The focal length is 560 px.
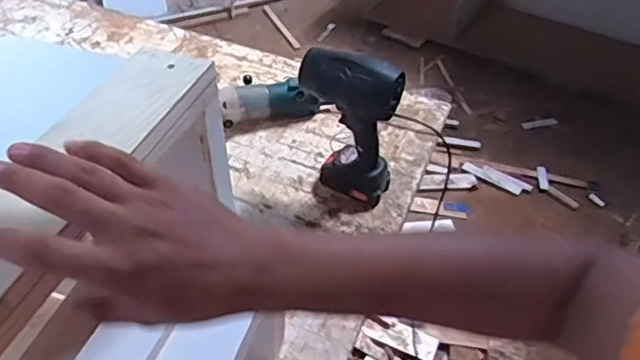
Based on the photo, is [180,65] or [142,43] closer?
[180,65]

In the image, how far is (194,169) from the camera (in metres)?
0.50

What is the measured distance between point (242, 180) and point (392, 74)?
13.54 inches

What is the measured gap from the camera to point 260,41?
2.74 meters

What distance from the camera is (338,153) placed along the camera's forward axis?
100.1cm

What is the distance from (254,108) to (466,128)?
4.934 ft

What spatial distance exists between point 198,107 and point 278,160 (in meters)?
0.56

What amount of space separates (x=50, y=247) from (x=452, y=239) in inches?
69.68

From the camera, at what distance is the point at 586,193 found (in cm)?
218.2

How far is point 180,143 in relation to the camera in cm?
47.4

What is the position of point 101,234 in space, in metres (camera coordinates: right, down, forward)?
(-0.128, 0.032, 0.327)

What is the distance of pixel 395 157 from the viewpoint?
1.07 meters

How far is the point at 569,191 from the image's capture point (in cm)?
218.2

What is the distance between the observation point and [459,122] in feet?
7.77

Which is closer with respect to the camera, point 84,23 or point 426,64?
point 84,23

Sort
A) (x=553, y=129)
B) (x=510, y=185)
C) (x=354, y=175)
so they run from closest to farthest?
(x=354, y=175)
(x=510, y=185)
(x=553, y=129)

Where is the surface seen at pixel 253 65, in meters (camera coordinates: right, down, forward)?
(-0.149, -0.258, 1.252)

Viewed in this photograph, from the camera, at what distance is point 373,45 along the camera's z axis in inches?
109.44

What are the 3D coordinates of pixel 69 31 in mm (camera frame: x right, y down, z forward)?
(-593, -351, 1296)

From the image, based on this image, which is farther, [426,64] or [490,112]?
[426,64]

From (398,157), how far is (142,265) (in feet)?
2.60

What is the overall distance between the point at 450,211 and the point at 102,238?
1.82 meters

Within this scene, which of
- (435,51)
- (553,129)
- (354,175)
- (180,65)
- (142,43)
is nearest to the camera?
(180,65)
